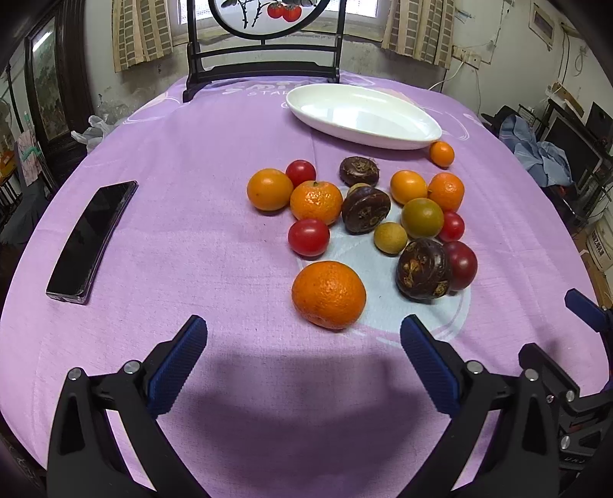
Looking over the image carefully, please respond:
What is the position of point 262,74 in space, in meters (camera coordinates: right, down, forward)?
(-0.096, -0.421, 0.434)

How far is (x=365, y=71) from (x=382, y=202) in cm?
113.0

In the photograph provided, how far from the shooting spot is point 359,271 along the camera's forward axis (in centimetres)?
17.4

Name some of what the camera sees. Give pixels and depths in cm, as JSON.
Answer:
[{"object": "bench", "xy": [192, 238], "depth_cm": 18.4}]

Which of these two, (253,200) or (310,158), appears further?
(310,158)

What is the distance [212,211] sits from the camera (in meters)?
0.202

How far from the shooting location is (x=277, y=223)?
0.199 m

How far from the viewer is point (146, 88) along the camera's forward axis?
83.6 cm

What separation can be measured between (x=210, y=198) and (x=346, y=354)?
181 mm

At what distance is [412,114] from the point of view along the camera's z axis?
0.351 m

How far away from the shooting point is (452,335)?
142mm

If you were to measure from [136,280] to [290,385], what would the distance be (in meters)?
0.144

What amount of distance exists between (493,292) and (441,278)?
9.3 cm

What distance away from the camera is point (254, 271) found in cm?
17.0

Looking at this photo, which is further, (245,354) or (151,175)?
(151,175)

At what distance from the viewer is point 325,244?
0.171 m

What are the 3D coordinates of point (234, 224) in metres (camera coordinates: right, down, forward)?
(-0.059, -0.024, 0.195)

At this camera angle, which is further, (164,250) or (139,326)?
(164,250)
